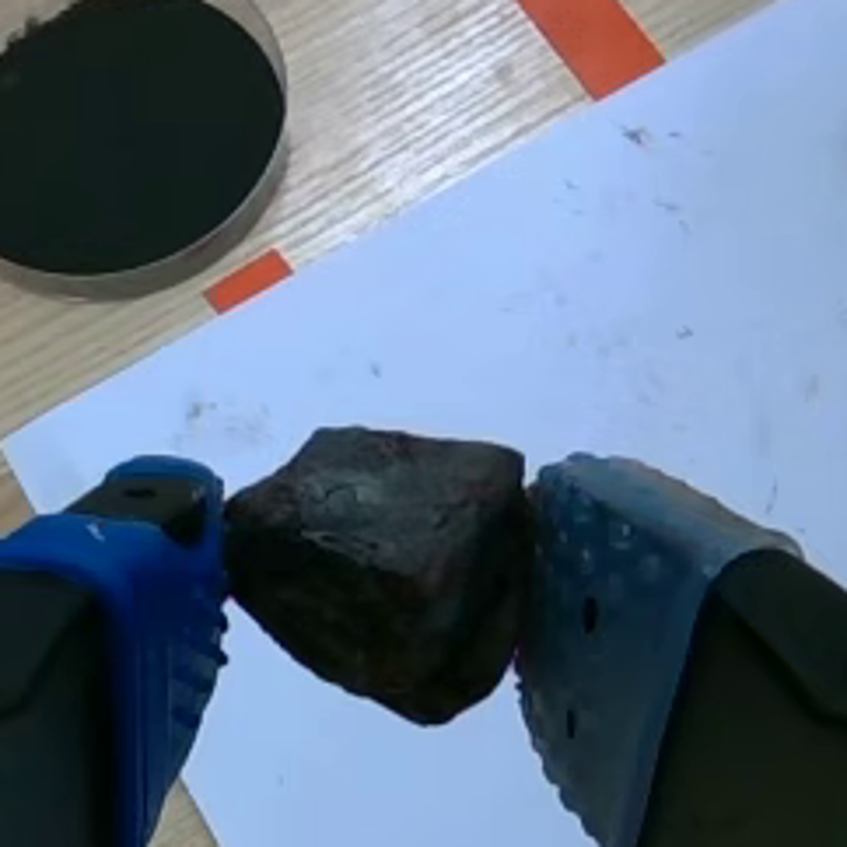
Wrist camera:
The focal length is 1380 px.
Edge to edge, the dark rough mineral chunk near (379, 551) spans 3.1cm.
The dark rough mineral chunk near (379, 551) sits 13.4cm from the camera.
